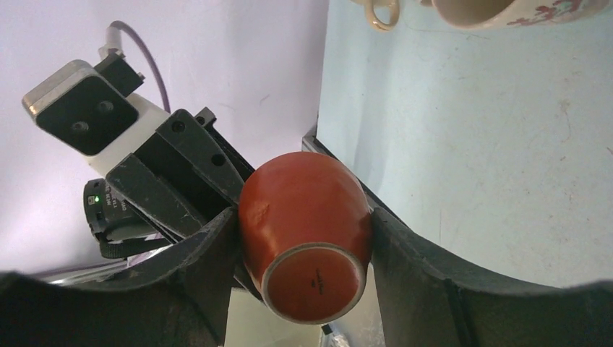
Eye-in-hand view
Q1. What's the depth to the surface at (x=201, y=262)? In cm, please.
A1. 8.6 centimeters

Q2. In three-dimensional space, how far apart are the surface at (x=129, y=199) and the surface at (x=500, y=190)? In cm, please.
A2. 38.6 centimeters

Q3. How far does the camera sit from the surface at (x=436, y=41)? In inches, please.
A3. 16.4 inches

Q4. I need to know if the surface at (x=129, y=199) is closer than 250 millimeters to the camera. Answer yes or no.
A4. Yes

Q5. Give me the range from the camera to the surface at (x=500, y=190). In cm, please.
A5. 37.2 centimeters

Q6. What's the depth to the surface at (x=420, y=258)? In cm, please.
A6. 8.4 centimeters

